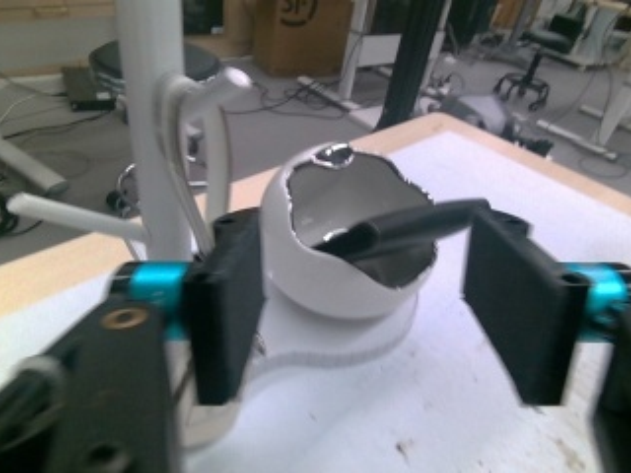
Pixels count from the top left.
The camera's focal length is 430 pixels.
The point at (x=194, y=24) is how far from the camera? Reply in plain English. The point at (x=194, y=24) appears at a camera distance of 2460 millimetres.
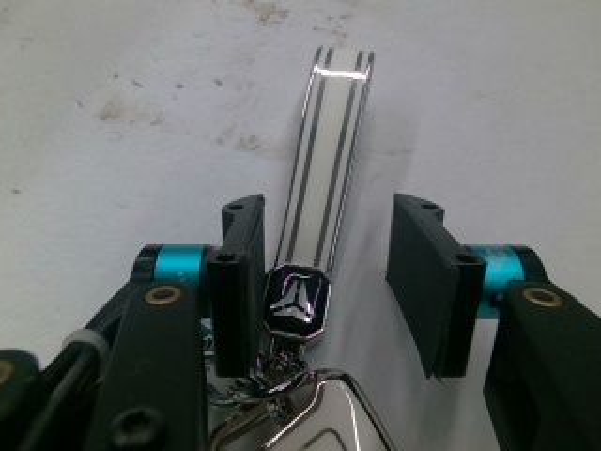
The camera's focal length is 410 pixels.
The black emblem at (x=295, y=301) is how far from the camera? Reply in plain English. The black emblem at (x=295, y=301) appears at a camera distance of 98 millimetres.
